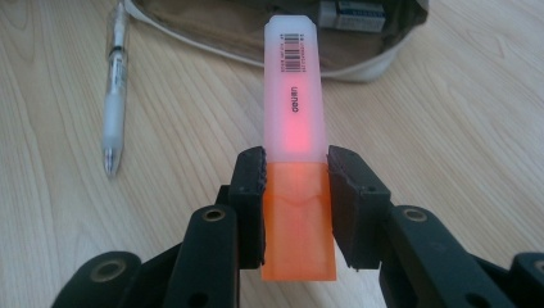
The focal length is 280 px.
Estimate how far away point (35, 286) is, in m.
0.135
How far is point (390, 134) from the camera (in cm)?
16.5
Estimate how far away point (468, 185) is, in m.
0.150
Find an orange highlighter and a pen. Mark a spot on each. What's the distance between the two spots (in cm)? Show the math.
Orange highlighter: pixel (299, 253), depth ≈ 7.6 cm
Pen: pixel (118, 18), depth ≈ 21.0 cm
Gap across the image ≈ 17.9 cm
Depth gap = 21.0 − 7.6 = 13.4 cm
Total distance = √(gap across the image² + depth gap²) = √(17.9² + 13.4²) = 22.4 cm
